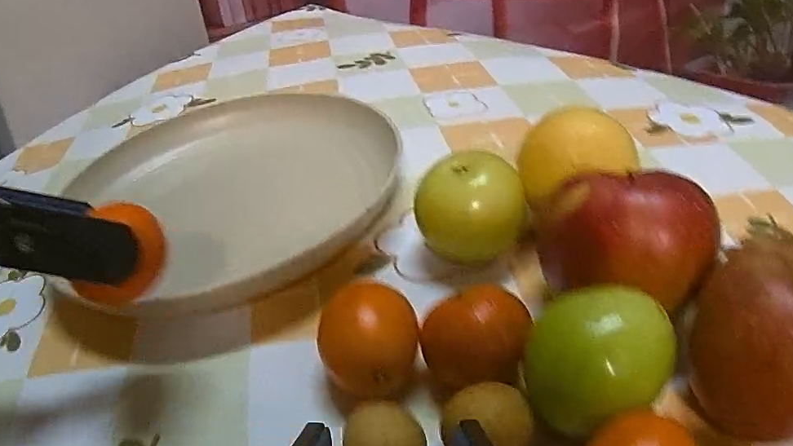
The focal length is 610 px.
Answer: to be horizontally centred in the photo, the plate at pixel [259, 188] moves right.
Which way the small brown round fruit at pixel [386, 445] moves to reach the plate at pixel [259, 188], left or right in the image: left.
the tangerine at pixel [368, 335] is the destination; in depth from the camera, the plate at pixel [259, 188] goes closer
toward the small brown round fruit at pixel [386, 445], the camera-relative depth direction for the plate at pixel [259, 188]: closer
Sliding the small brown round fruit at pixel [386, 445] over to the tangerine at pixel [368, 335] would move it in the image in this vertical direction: up.
